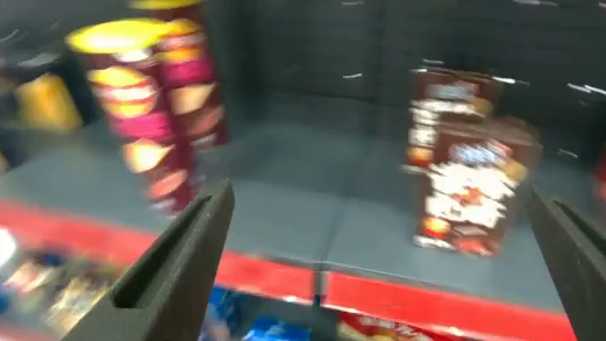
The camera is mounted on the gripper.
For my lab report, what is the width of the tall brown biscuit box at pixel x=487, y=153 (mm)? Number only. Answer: 88
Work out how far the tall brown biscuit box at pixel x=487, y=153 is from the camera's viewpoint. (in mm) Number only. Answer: 337
